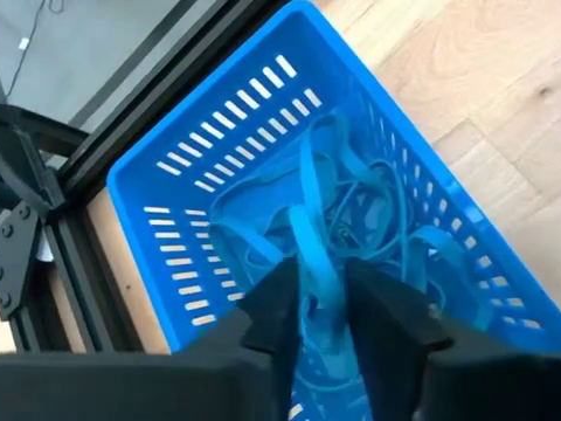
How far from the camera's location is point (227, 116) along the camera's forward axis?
0.543 ft

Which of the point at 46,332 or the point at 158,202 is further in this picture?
the point at 46,332

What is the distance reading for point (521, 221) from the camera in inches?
5.77

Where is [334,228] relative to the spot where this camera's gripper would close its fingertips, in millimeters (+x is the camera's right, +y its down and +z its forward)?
(13, -12, 61)

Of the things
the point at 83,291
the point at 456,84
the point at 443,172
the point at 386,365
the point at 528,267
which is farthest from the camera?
the point at 83,291

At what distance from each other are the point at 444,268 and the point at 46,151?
0.27 metres

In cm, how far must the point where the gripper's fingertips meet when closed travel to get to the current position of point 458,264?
5.3

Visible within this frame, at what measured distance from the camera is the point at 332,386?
16.2cm

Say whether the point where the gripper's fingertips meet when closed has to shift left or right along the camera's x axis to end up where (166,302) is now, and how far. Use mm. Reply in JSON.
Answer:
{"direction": "left", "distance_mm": 56}

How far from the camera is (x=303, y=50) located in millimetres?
152

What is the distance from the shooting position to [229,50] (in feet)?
0.70

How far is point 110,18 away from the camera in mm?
1684

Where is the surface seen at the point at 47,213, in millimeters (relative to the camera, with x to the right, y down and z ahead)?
(-143, 2, 232)

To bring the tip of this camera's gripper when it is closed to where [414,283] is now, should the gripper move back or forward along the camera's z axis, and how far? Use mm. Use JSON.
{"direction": "forward", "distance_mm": 41}

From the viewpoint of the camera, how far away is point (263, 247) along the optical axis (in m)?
0.18

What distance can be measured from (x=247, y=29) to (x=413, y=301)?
183mm

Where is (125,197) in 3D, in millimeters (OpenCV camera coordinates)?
(-68, -6, 166)

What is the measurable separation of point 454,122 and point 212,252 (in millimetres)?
126

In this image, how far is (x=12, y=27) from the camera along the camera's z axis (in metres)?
2.06

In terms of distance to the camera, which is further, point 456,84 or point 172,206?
point 172,206

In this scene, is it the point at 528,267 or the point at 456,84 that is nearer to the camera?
the point at 528,267

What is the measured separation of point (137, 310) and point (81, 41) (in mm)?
1941

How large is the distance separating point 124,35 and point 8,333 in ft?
5.42

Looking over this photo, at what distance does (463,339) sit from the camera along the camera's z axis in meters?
0.06

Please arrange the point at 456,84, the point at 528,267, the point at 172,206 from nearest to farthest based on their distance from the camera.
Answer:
the point at 528,267
the point at 456,84
the point at 172,206

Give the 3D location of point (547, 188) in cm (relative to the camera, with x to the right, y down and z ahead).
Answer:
(10.4, -0.8, 14.4)

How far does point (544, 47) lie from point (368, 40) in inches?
2.92
